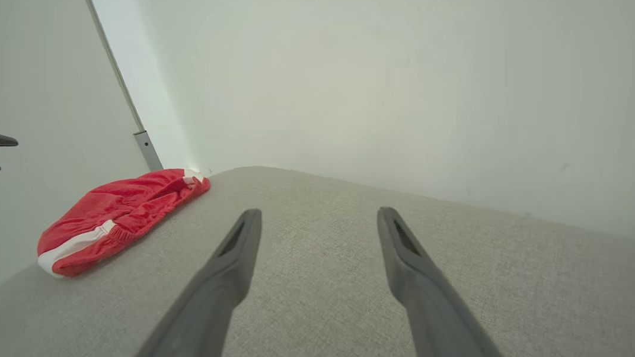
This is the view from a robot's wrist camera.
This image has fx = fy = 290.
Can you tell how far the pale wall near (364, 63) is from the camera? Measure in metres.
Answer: 0.544 m
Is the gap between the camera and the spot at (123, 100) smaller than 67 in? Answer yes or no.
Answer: Yes
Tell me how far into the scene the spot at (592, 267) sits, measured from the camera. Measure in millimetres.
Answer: 202 mm
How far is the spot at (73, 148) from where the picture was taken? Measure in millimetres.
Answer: 907 mm
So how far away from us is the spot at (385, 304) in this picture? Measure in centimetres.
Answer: 20.1 cm
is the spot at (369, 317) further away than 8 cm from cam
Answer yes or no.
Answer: Yes
